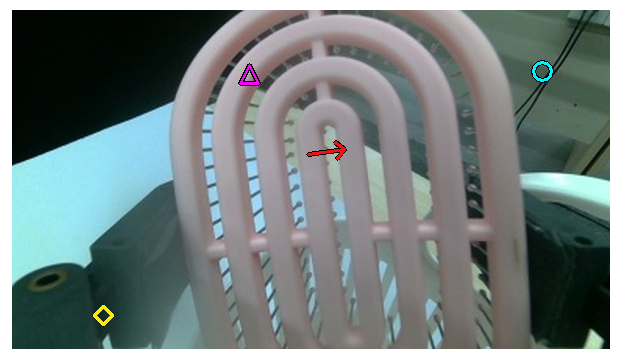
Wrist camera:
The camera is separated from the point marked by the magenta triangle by 6.7 cm.
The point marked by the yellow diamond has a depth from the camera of 6.1 cm.
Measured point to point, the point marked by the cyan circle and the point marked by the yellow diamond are 131.9 cm apart.
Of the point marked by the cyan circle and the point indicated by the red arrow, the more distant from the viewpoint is the point marked by the cyan circle.
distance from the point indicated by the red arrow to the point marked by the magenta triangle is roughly 2.4 cm
